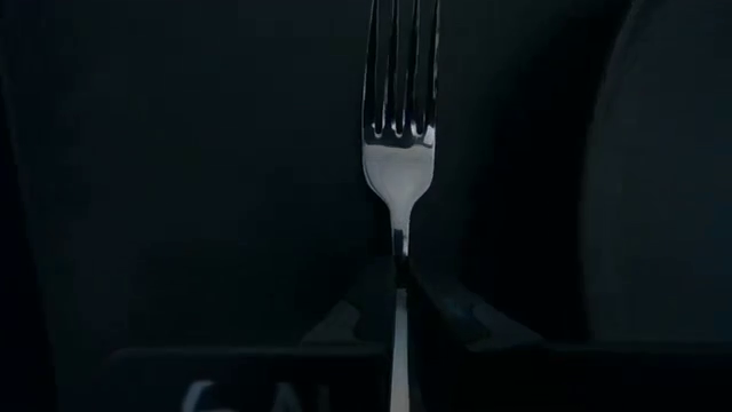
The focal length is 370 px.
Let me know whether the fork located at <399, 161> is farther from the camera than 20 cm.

No

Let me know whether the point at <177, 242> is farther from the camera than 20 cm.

No

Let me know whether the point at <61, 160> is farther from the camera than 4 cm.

Yes

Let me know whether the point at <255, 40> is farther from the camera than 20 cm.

No

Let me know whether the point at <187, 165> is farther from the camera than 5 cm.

Yes

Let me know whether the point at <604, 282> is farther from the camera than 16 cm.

No

